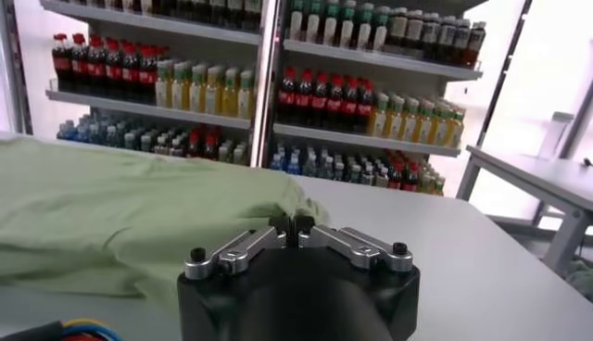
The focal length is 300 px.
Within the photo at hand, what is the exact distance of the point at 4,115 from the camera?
6.114 feet

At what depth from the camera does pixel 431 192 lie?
1.385 m

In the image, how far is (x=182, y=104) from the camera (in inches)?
51.91

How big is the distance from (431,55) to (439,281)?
3.934 feet

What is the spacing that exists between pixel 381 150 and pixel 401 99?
0.328 m

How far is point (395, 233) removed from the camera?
18.13 inches

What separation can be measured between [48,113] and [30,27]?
1.611 feet

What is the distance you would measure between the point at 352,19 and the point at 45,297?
131.8 centimetres

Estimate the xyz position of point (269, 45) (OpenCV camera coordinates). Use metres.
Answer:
(-0.116, -0.477, 1.149)

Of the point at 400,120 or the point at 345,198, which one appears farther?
the point at 400,120

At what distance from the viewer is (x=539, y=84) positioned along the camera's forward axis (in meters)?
1.742

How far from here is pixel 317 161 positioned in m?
1.434

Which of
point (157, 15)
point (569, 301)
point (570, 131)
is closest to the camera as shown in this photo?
point (569, 301)

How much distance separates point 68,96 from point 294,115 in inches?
37.43

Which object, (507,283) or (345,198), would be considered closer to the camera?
(507,283)

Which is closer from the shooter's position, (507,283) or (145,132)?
(507,283)

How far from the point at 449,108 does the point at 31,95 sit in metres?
2.385

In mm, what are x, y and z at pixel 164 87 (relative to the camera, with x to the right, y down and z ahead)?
(-580, -360, 1294)

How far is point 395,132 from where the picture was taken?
134.5 cm

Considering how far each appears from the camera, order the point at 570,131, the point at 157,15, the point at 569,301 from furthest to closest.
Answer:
the point at 570,131 > the point at 157,15 > the point at 569,301

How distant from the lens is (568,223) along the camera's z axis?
0.762 meters

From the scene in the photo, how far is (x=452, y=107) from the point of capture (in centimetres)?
133.3

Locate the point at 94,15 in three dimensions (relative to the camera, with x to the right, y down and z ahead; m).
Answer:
(-0.815, -0.619, 1.191)
